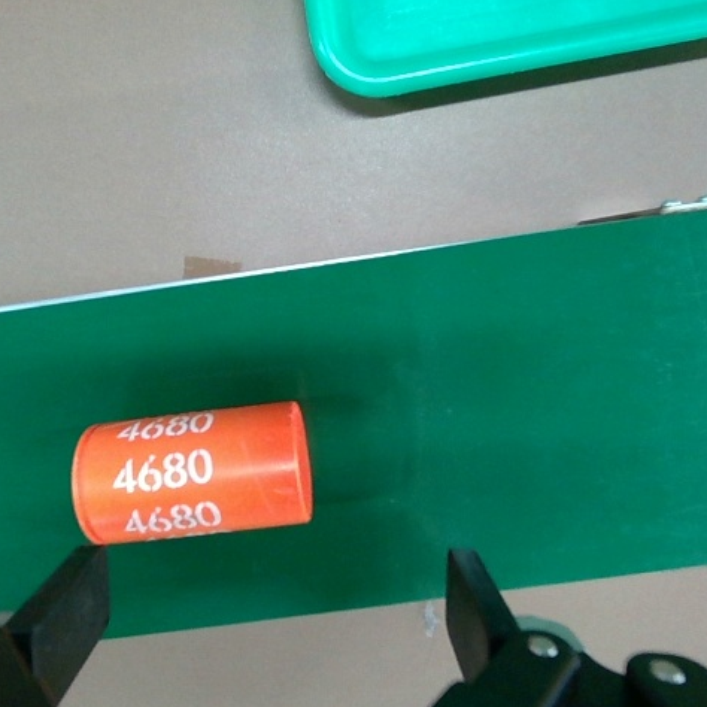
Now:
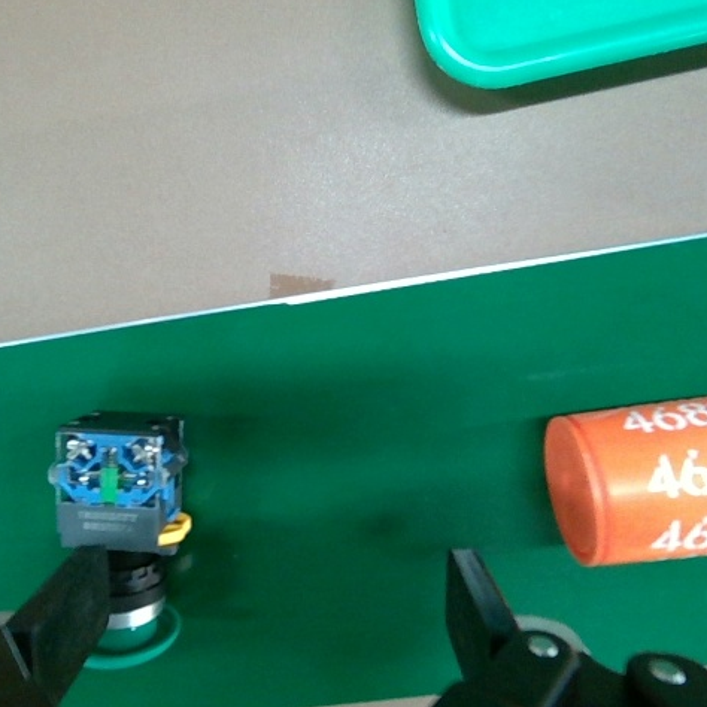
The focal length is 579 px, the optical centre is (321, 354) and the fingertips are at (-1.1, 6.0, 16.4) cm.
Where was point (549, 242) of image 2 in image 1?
[430, 233]
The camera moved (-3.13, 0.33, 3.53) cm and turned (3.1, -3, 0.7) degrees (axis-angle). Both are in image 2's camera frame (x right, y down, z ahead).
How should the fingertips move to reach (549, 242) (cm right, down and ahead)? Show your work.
Same point in image 1: (430, 233)
Lens distortion: small
Corrected for the turn = (430, 233) rotated by (-3.1, 3, -0.7) degrees = (459, 263)
Parallax in x = 459 − 549 = -90 px
Pixels from centre = 459 − 321 = 138 px
Depth = (focal length × move right − pixels from centre × move ahead) ÷ parallax = (579 × (-3.13) − 138 × 3.53) ÷ (-90) = (-1812.27 − 487.14) ÷ (-90) = -2299.41 ÷ (-90) = 25.5 cm
Right of the camera = (x − centre x) × depth ÷ focal length = (549 − 321) × 25.5 ÷ 579 = 10.0 cm
Down from the camera = (y − centre y) × depth ÷ focal length = (242 − 354) × 25.5 ÷ 579 = -4.9 cm
From the fingertips = (right, down, depth) − fingertips = (10.0, -4.9, 25.5) − (-1.1, 6.0, 16.4) = (11.1, -10.9, 9.1) cm
If I closed now, would that point be between the fingertips? no
